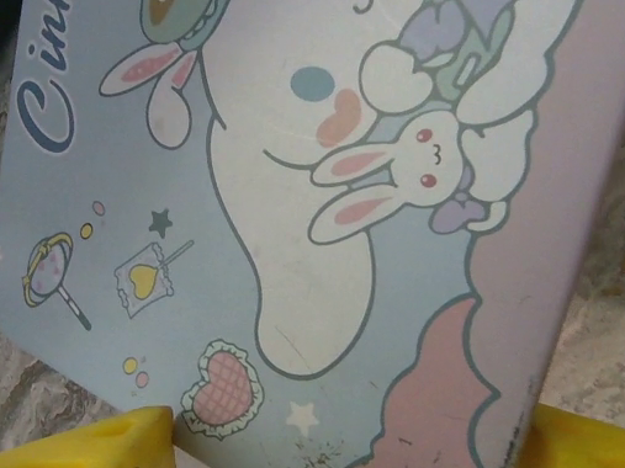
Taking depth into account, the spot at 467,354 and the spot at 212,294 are 4.5 centimetres apart.
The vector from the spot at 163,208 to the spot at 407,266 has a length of 4.9 centimetres.
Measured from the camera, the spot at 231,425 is 8.5 centimetres away.
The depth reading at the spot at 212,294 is 8.6 centimetres.
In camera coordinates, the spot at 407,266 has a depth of 6.8 centimetres.
